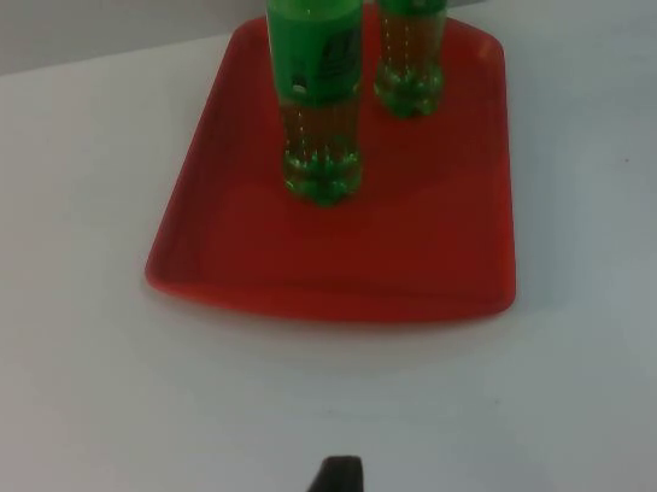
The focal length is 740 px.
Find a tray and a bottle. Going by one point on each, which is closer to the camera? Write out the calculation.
Tray: at (418, 250), depth ≈ 54.1 cm
Bottle: at (314, 33), depth ≈ 45.1 cm
Comparison: 45.1 < 54.1
Closer to the camera: bottle
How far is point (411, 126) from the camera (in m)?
0.635
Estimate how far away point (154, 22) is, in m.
0.689
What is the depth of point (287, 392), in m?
0.462
